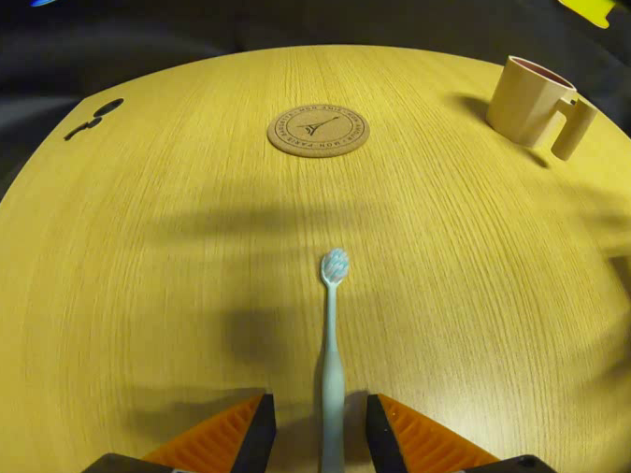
distance from camera to the spot at (290, 388)?
13.2cm
distance from camera to the spot at (395, 353)?
14.2cm
distance from camera to the spot at (101, 144)?
27.6cm
